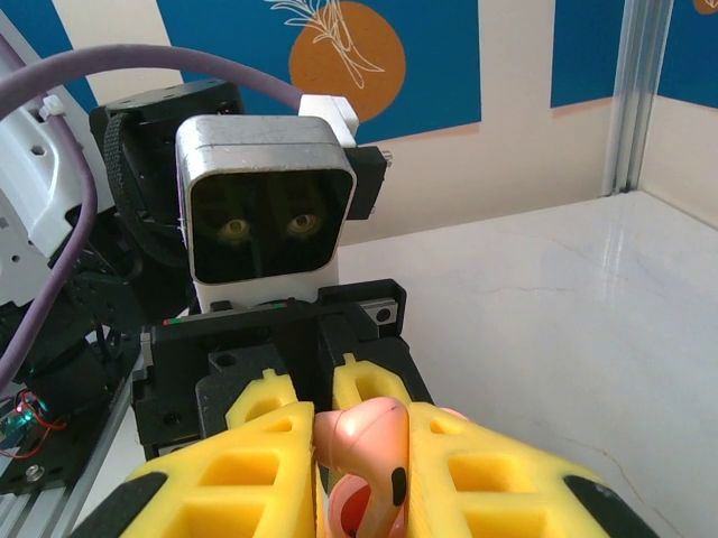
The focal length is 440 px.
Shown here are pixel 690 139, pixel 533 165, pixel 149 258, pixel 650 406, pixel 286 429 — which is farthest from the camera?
pixel 533 165

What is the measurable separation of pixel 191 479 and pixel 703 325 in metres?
0.493

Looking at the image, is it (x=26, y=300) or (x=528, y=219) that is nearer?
(x=26, y=300)

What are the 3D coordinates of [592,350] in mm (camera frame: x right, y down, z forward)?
(219, 76, 406)

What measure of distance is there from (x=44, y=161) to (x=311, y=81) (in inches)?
17.37

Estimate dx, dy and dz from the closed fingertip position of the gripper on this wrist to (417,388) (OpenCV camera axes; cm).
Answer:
(1.7, 0.2, 3.6)

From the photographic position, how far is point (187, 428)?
150mm

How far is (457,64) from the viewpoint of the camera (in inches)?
24.27

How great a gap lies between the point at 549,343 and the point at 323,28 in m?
0.477

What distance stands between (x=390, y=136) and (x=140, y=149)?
0.526 meters

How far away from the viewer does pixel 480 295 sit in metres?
0.504

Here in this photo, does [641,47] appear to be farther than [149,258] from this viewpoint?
Yes

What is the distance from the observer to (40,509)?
35.8 cm

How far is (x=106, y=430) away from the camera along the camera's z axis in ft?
1.376

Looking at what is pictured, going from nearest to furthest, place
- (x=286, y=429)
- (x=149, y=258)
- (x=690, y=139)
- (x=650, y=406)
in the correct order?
(x=286, y=429)
(x=149, y=258)
(x=650, y=406)
(x=690, y=139)

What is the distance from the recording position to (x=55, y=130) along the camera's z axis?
229 millimetres

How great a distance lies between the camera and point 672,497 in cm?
28.6

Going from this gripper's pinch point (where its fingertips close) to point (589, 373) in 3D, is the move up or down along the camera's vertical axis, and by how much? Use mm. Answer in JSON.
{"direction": "down", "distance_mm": 58}

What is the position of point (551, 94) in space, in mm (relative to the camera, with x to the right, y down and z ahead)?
(290, -260, 652)

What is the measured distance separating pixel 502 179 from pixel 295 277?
0.631 metres

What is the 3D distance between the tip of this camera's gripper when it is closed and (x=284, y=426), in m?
0.020

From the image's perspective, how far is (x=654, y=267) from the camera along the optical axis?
0.498m

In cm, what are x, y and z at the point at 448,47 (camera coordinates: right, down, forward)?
(12.6, -30.6, 60.4)

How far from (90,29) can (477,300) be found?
0.585 m

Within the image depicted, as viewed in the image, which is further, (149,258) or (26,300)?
(26,300)

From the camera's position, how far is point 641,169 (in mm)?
696

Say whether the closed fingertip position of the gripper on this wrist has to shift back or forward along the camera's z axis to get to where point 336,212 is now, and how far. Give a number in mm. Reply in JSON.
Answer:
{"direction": "forward", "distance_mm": 25}
